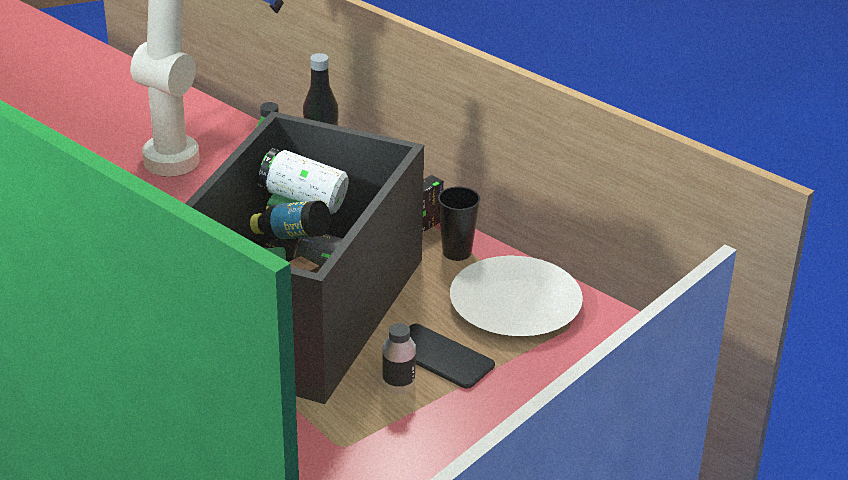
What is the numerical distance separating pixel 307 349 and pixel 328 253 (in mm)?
210

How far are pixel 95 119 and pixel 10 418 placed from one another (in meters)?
0.925

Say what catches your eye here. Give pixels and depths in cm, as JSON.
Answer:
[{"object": "jar", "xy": [302, 179], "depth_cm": 231.5}, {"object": "cup", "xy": [458, 221], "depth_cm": 242.0}]

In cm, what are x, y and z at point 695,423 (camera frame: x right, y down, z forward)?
(42.0, 28.4, 235.8)

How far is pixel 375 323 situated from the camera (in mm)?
2319

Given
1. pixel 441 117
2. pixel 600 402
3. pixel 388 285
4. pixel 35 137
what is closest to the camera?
pixel 35 137

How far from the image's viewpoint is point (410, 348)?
7.116ft

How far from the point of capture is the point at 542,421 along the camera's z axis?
6.350ft

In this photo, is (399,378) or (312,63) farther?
(312,63)

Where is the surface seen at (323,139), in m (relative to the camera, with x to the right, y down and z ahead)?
(-0.158, -0.158, 2.396)

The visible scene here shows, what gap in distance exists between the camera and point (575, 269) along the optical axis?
2.889 meters

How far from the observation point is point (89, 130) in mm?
2785

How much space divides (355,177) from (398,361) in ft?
1.225

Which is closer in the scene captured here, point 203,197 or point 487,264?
point 203,197

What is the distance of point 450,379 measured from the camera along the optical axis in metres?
2.224

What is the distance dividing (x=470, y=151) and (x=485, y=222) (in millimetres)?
152

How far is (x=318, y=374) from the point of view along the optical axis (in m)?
2.155

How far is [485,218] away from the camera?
2.997m
